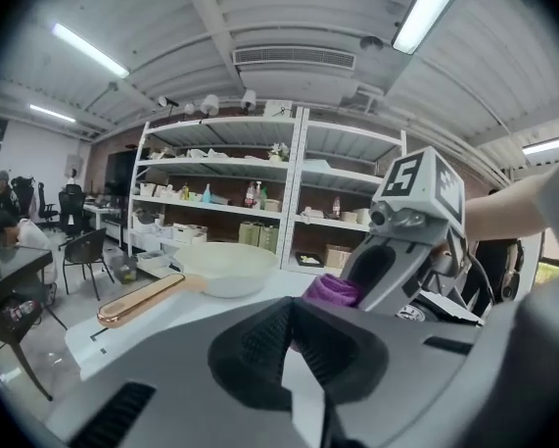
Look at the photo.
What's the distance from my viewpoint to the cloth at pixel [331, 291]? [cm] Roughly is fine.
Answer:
The distance between the lens and the cloth at pixel [331, 291] is 11 centimetres.
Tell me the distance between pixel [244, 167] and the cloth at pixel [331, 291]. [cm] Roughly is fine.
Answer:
Measured in 3D, the distance from pixel [244, 167] to the cloth at pixel [331, 291] is 142 centimetres.
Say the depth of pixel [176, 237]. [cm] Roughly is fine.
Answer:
From where the picture was taken, pixel [176, 237] is about 137 centimetres away.
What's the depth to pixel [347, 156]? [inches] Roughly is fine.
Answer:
From the viewpoint of this photo, pixel [347, 156] is 66 inches away.
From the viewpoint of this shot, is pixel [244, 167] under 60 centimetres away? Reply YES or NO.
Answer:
NO
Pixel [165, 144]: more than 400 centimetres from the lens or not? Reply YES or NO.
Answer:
NO
